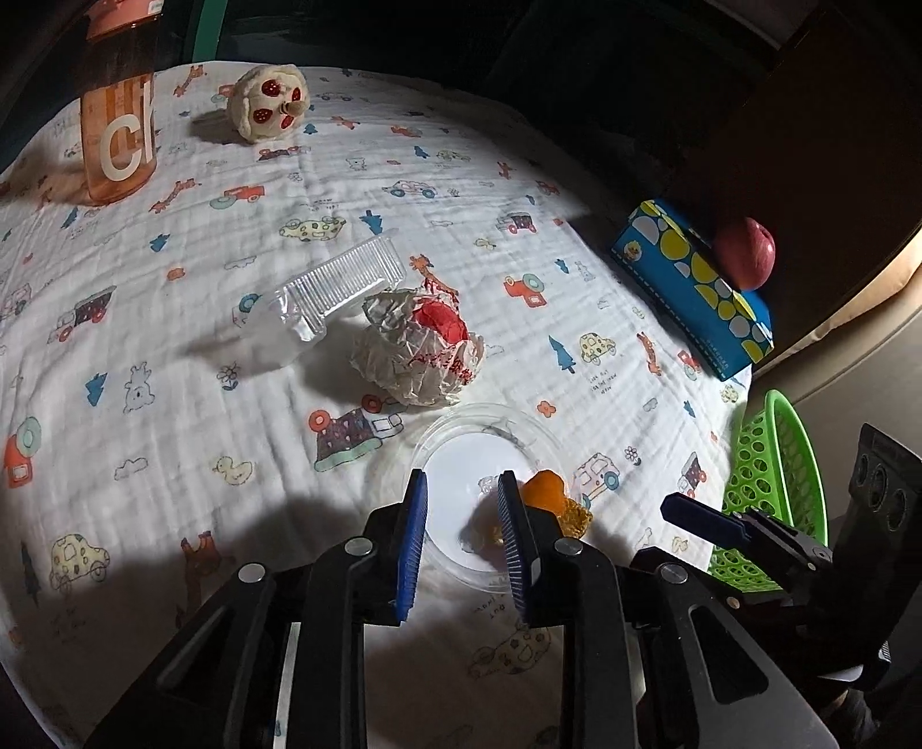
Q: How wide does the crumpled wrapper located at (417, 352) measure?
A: Roughly 6 centimeters.
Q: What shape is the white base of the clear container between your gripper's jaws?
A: It is round.
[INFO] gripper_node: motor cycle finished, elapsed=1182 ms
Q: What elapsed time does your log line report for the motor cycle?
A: The log line reports an elapsed time of 1182 ms.
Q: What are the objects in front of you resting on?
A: They are mostly resting on a surface covered with a white printed cloth.
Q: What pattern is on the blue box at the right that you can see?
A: It has yellow and white rounded spots.
